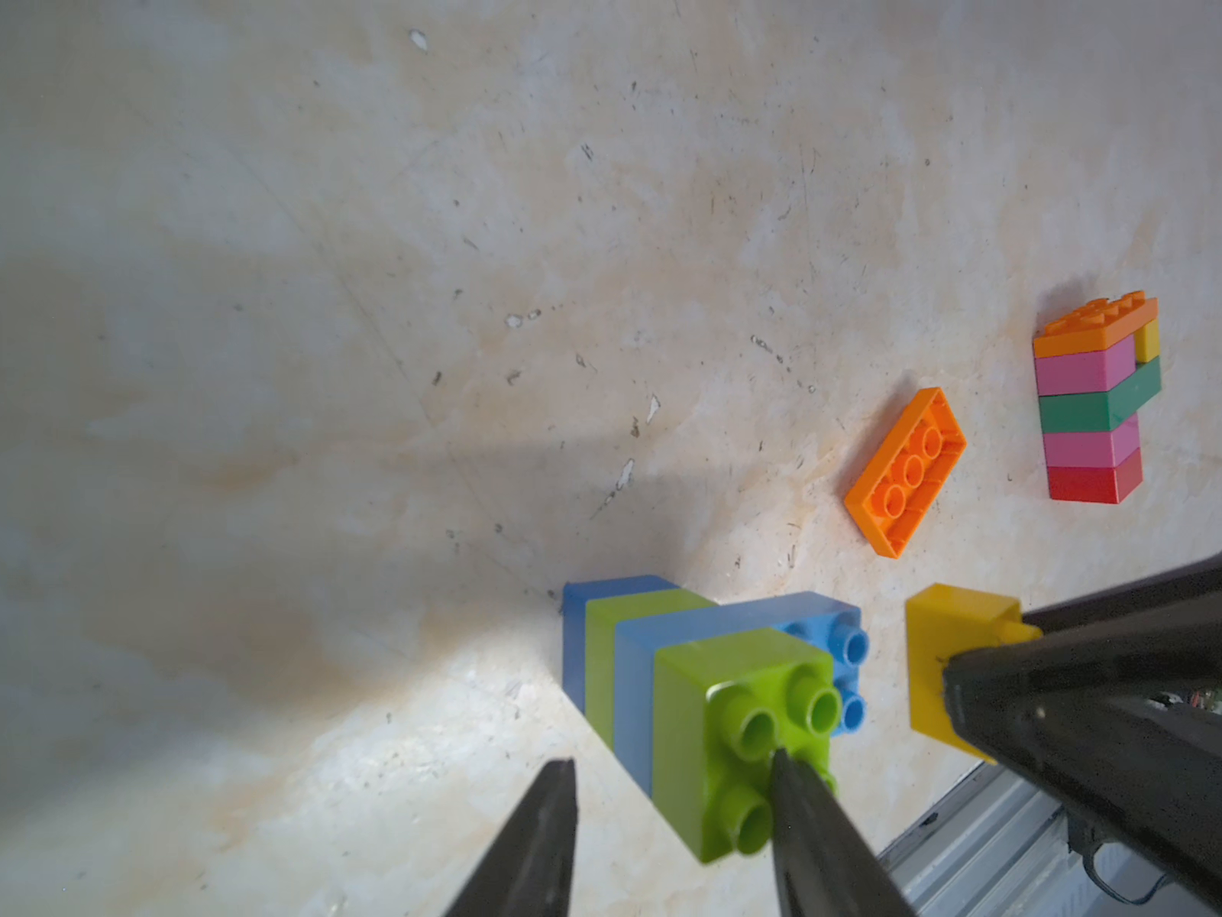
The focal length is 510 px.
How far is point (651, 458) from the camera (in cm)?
16.3
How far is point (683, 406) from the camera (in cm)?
16.7
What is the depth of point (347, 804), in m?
0.127
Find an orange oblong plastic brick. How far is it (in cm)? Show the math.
Location: (894, 491)
Edge pixels: (866, 537), (947, 403)
Apparent size = √((947 − 866)² + (537 − 403)²) = 157 px
Real size ≈ 6.6 cm
Depth = focal length × real size / apparent size = 510 × 6.6 / 157 = 21.4 cm
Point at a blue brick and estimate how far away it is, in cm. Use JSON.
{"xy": [578, 594], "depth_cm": 14.2}
